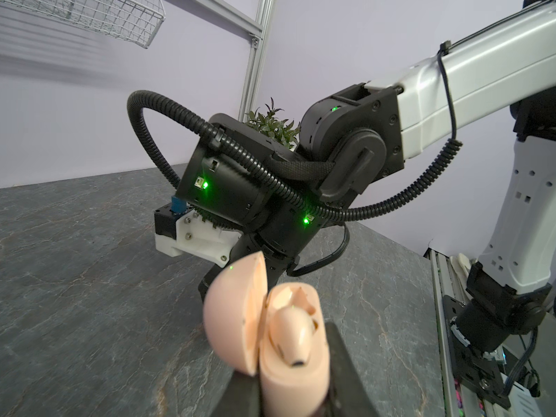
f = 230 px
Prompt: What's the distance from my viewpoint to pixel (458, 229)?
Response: About 63 cm

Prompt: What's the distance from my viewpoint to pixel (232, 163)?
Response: About 17 cm

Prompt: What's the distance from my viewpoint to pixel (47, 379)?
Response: About 22 cm

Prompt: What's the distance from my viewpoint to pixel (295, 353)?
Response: About 6 cm

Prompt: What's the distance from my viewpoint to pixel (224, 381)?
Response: About 25 cm

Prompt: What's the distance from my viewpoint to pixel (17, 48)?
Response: About 39 cm

